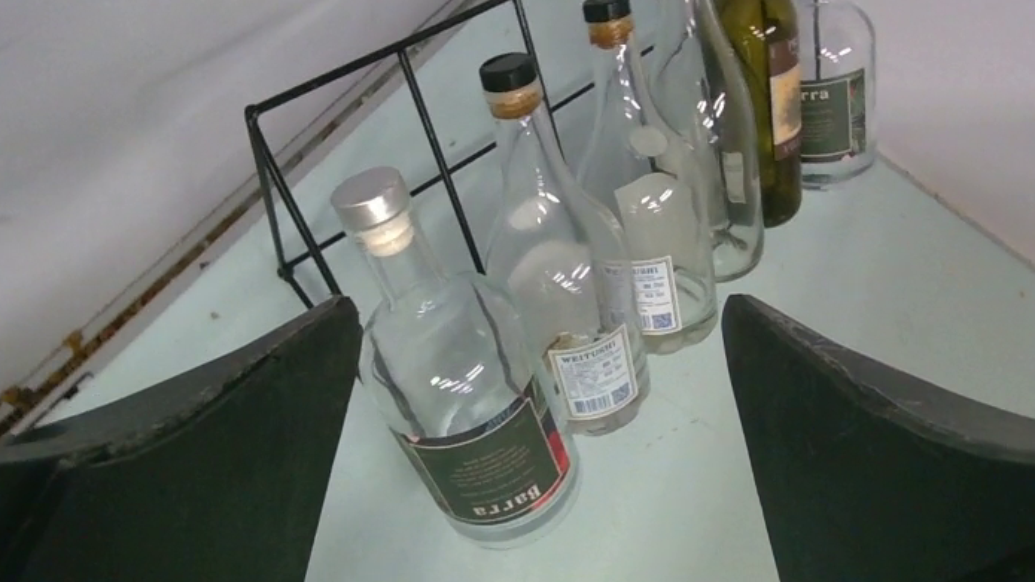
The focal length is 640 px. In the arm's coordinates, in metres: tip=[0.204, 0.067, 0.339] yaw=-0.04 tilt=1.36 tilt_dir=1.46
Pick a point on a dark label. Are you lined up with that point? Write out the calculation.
Dark label: at (495, 468)
Spot straight below the gripper: (430, 435)
Offset right in the image ≈ 0.036 m
Offset up in the image ≈ -0.012 m
Image right, in the arm's axes = (cos(yaw), sin(yaw)) = (cos(-0.04), sin(-0.04)) = (0.999, -0.040)
Image up, in the arm's axes = (-sin(yaw), cos(yaw)) = (0.040, 0.999)
Move = offset right · image right + offset up · image up = 0.036 · (0.999, -0.040) + (-0.012) · (0.040, 0.999) = (0.035, -0.013) m
New position = tip + move = (0.204, 0.067) + (0.035, -0.013) = (0.239, 0.054) m
Distance to move = √(0.035² + (-0.013)²) = 0.037 m
Lined up (within 0.02 m)? 0.037 ≥ 0.02, so no
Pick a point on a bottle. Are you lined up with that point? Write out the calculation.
Bottle: at (450, 366)
Spot straight below the gripper: (430, 435)
Offset right in the image ≈ 0.006 m
Offset up in the image ≈ 0.031 m
Image right, in the arm's axes = (cos(yaw), sin(yaw)) = (cos(-0.04), sin(-0.04)) = (0.999, -0.040)
Image up, in the arm's axes = (-sin(yaw), cos(yaw)) = (0.040, 0.999)
Move = offset right · image right + offset up · image up = 0.006 · (0.999, -0.040) + 0.031 · (0.040, 0.999) = (0.007, 0.031) m
New position = tip + move = (0.204, 0.067) + (0.007, 0.031) = (0.211, 0.098) m
Distance to move = √(0.007² + 0.031²) = 0.032 m
Lined up (within 0.02 m)? 0.032 ≥ 0.02, so no
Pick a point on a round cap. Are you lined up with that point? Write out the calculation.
Round cap: at (507, 72)
Spot straight below the gripper: (430, 435)
Offset right in the image ≈ 0.015 m
Offset up in the image ≈ 0.158 m
Image right, in the arm's axes = (cos(yaw), sin(yaw)) = (cos(-0.04), sin(-0.04)) = (0.999, -0.040)
Image up, in the arm's axes = (-sin(yaw), cos(yaw)) = (0.040, 0.999)
Move = offset right · image right + offset up · image up = 0.015 · (0.999, -0.040) + 0.158 · (0.040, 0.999) = (0.021, 0.157) m
New position = tip + move = (0.204, 0.067) + (0.021, 0.157) = (0.225, 0.224) m
Distance to move = √(0.021² + 0.157²) = 0.158 m
Lined up (within 0.02 m)? 0.158 ≥ 0.02, so no
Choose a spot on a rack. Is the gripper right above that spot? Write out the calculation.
Rack: at (398, 49)
Spot straight below the gripper: (430, 435)
Offset right in the image ≈ -0.038 m
Offset up in the image ≈ 0.179 m
Image right, in the arm's axes = (cos(yaw), sin(yaw)) = (cos(-0.04), sin(-0.04)) = (0.999, -0.040)
Image up, in the arm's axes = (-sin(yaw), cos(yaw)) = (0.040, 0.999)
Move = offset right · image right + offset up · image up = -0.038 · (0.999, -0.040) + 0.179 · (0.040, 0.999) = (-0.031, 0.180) m
New position = tip + move = (0.204, 0.067) + (-0.031, 0.180) = (0.173, 0.247) m
Distance to move = √((-0.031)² + 0.180²) = 0.183 m
Lined up (within 0.02 m)? 0.183 ≥ 0.02, so no
